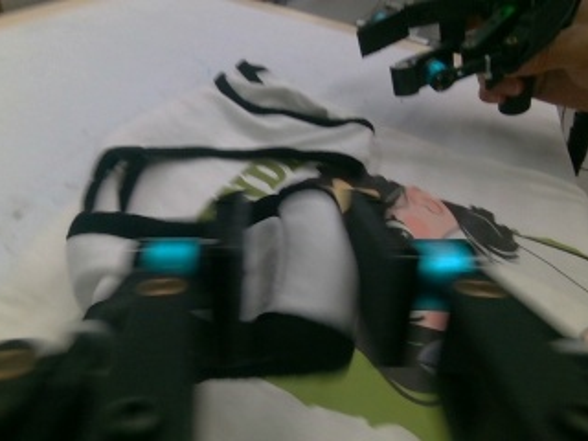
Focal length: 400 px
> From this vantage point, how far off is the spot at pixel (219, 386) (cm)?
15.0 cm.
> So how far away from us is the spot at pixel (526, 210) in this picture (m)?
Approximately 0.275 m.
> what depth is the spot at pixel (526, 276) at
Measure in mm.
Maybe 227 mm.
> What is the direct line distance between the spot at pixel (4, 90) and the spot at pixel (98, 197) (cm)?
Roughly 15.4 cm.
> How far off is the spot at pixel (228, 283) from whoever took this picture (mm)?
It's about 85 mm away.
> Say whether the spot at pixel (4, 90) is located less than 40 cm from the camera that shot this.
Yes.
